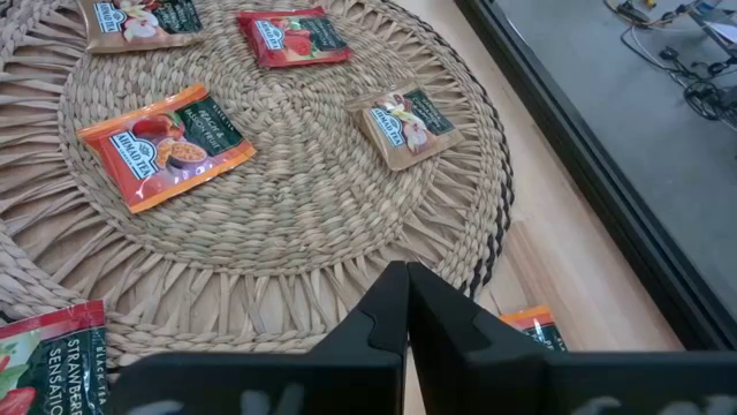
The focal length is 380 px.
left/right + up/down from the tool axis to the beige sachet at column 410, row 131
Right by 19 mm / up by 11 mm.
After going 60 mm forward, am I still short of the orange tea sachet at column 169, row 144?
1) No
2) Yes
2)
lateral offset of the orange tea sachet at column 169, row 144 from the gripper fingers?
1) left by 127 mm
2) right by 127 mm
1)
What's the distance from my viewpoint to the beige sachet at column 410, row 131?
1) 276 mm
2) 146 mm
1)
